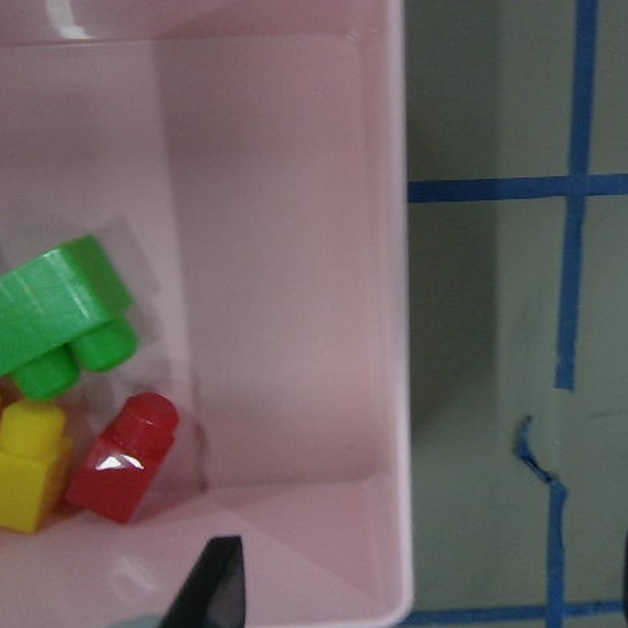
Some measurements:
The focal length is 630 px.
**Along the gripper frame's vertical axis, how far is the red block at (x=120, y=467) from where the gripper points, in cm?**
down by 2.5 centimeters

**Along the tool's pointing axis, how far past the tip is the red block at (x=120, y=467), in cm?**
13.1 centimeters

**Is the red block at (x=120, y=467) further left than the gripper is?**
yep

